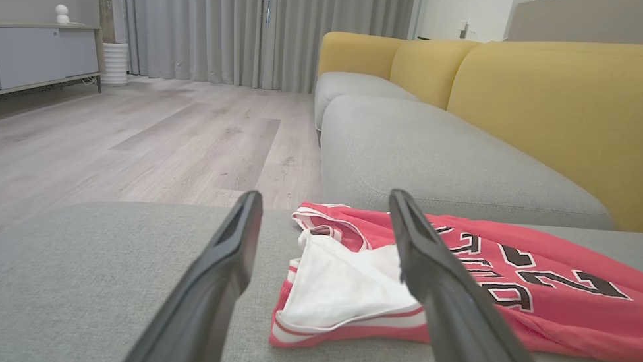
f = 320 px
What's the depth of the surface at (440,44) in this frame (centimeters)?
It's about 182cm away.
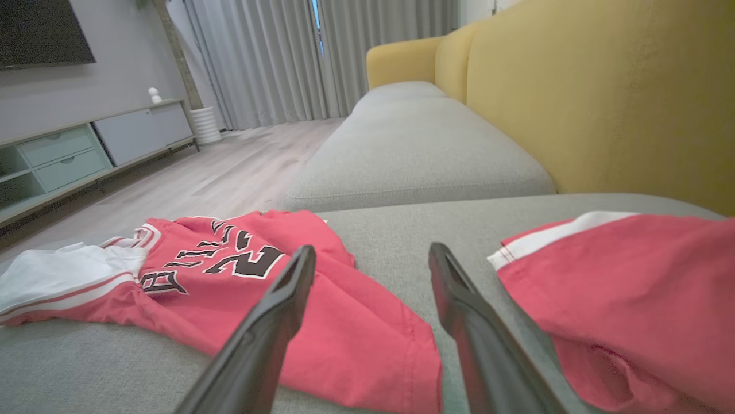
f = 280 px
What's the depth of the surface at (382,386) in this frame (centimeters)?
It's about 15cm away.
